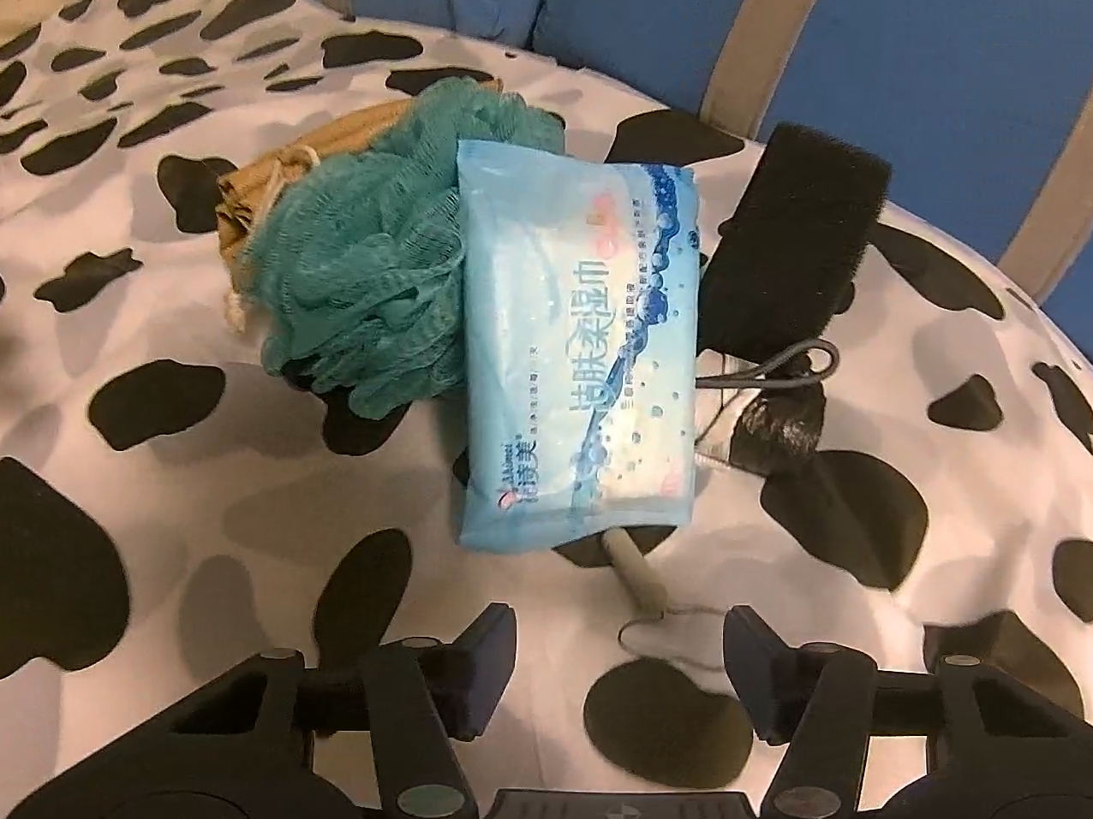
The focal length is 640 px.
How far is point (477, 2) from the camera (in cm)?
40.3
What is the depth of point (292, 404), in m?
0.22
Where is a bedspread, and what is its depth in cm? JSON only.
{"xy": [203, 598], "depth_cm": 16.8}
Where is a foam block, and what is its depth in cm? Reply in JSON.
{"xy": [794, 230], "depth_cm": 19.8}
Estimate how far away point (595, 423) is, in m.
0.19
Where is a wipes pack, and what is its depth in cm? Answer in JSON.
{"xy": [580, 350], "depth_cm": 18.5}
